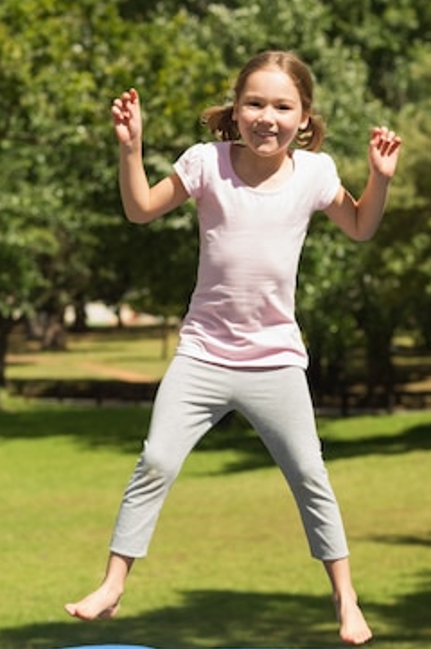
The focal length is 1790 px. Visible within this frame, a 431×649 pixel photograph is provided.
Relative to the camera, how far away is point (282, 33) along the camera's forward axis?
26.6m

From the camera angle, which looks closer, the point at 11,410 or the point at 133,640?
the point at 133,640

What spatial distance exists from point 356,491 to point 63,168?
628 centimetres

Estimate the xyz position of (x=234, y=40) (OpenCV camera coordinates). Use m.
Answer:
(0.28, -4.30, 26.96)

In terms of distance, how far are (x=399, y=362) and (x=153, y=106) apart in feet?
84.0

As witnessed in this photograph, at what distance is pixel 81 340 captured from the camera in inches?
2622

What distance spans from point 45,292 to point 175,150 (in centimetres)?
1436

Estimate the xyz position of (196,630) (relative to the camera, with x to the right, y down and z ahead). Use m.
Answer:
(-0.12, 1.96, 11.58)

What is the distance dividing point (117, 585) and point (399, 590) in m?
8.96

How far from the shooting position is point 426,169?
939 inches

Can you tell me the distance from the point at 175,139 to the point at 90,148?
1.48 m

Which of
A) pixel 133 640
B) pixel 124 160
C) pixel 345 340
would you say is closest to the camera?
pixel 124 160

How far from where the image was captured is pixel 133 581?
47.2 feet

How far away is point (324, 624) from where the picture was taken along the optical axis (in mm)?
11774

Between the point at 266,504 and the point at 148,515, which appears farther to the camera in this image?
the point at 266,504

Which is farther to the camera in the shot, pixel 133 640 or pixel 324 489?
pixel 133 640

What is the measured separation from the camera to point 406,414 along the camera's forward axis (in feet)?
107

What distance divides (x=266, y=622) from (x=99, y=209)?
56.0 feet

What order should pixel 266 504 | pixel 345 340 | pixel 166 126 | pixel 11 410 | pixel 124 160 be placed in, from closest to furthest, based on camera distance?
pixel 124 160 → pixel 266 504 → pixel 166 126 → pixel 345 340 → pixel 11 410

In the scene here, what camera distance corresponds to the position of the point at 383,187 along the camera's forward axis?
4.75 meters

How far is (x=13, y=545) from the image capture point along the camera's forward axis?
17219 mm

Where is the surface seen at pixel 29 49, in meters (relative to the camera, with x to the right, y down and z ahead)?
(-2.40, -3.55, 23.04)

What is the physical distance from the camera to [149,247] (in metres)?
28.9
